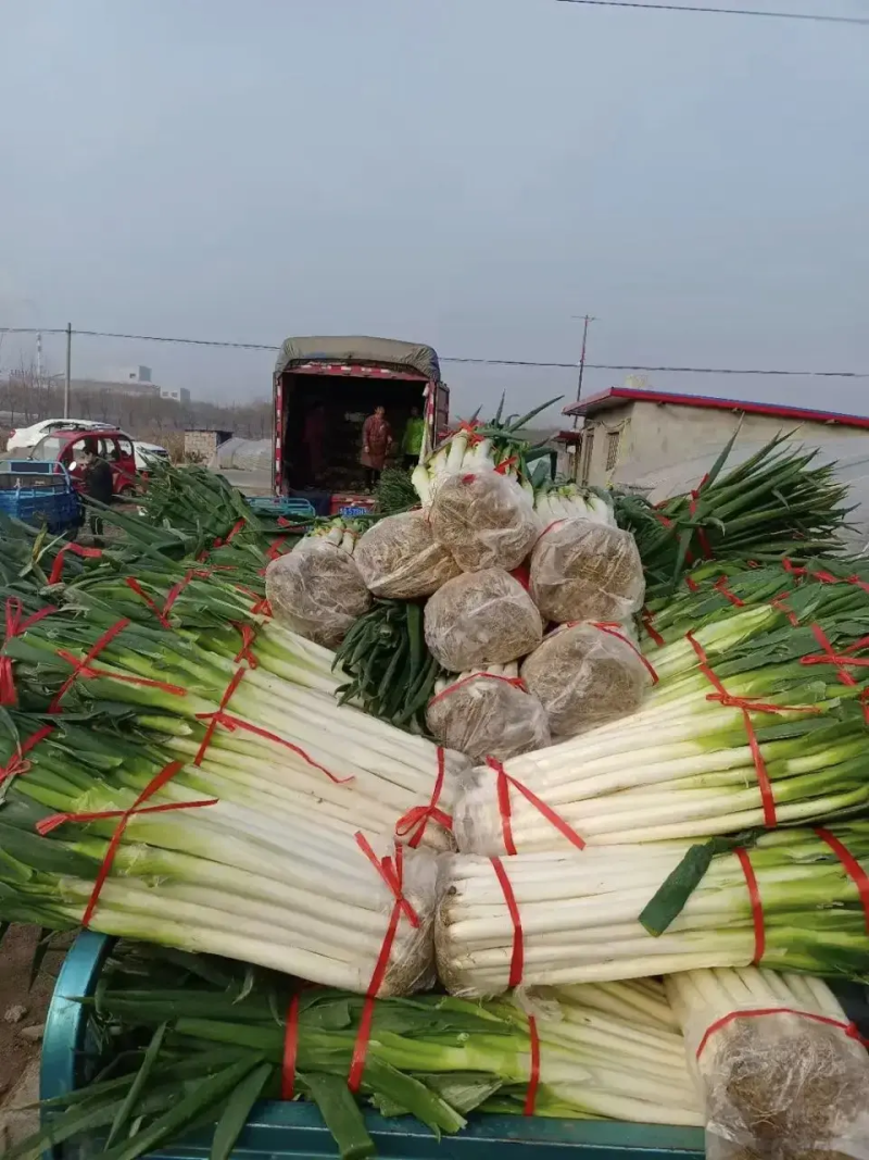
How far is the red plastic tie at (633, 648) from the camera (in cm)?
214.5
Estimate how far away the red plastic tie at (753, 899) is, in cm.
155.7
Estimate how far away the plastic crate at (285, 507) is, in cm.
376.6
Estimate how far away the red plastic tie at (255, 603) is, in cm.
244.7
